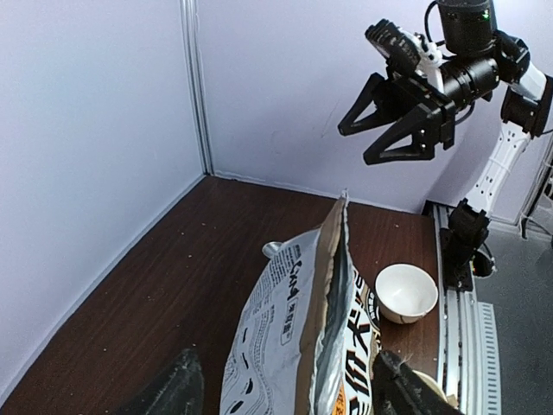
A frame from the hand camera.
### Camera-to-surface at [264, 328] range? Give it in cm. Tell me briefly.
Maybe 26.1 centimeters.

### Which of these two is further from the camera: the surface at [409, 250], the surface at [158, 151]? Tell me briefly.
Probably the surface at [158, 151].

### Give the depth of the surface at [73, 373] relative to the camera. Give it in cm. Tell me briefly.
Maybe 38.5 centimeters.

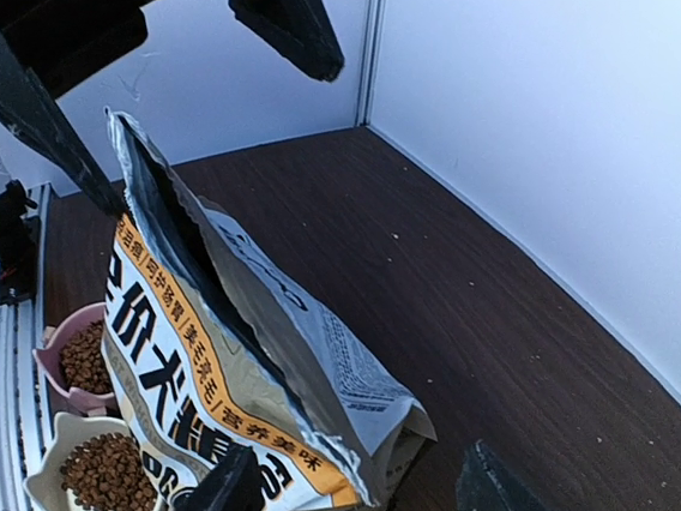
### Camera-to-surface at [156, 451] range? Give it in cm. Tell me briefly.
Maybe 20.5 centimeters.

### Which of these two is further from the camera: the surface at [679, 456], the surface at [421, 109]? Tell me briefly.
Probably the surface at [421, 109].

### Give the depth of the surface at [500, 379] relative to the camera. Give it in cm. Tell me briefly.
Maybe 44.5 centimeters.

